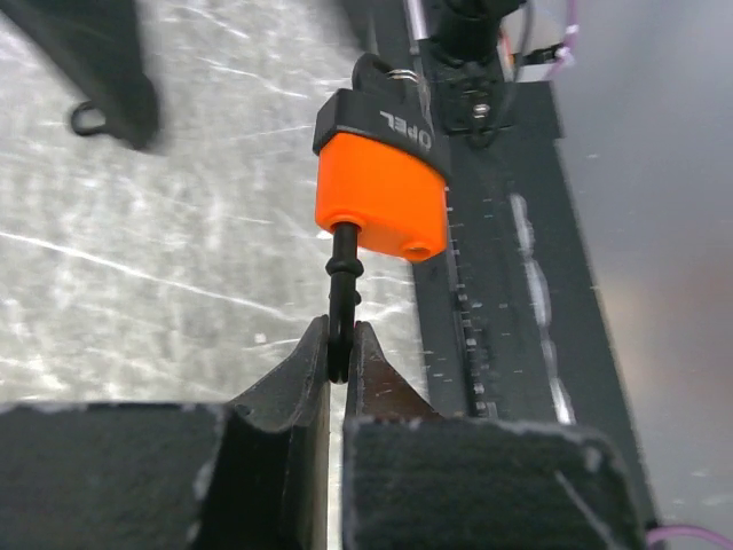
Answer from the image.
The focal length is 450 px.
Q1. Tell me the distance between the camera and the point at (566,273).
A1. ~0.385 m

Q2. If you stretched a string from the point at (322,374) straight to the point at (301,375), how long would it be?
A2. ~0.005 m

Q3. Quick one: the point at (322,374) nearer the lens than the point at (217,350)? (yes/no)
A3. Yes

Q4. From the point at (250,267), how far is the point at (235,144)?
A4. ~0.128 m

